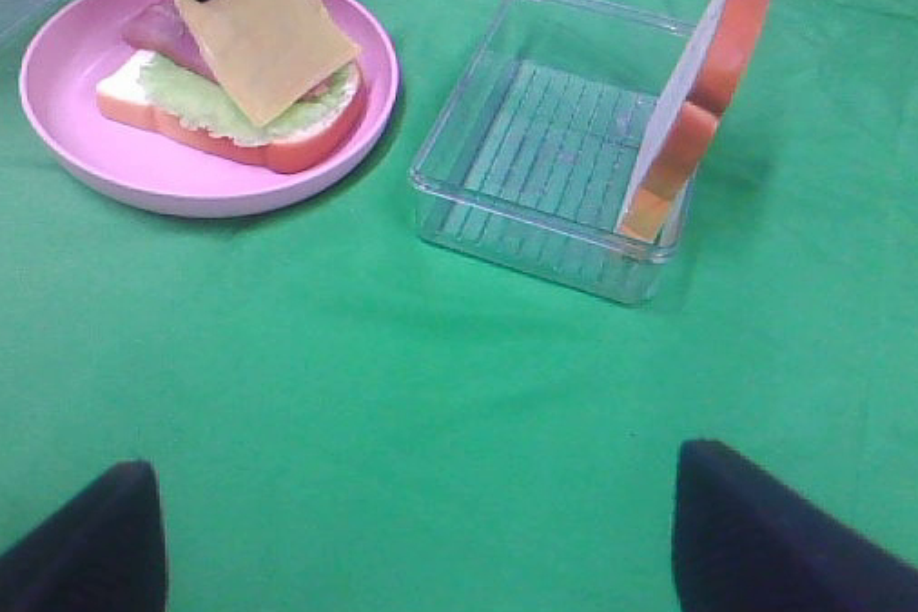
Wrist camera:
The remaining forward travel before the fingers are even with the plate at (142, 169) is 37.9 cm.
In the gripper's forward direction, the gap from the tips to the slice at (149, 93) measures 40.1 cm.
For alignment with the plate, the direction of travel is left.
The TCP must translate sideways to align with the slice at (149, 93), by 13.1 cm left.
